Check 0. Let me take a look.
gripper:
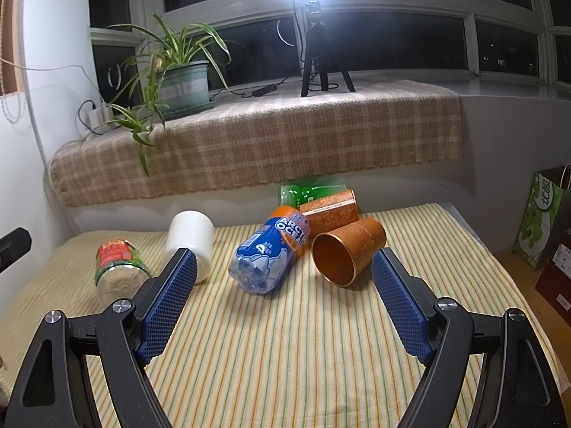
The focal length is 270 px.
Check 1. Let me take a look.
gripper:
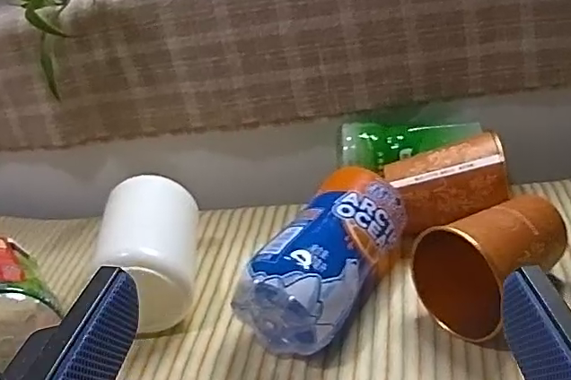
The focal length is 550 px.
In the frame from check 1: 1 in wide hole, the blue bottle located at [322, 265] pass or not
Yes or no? No
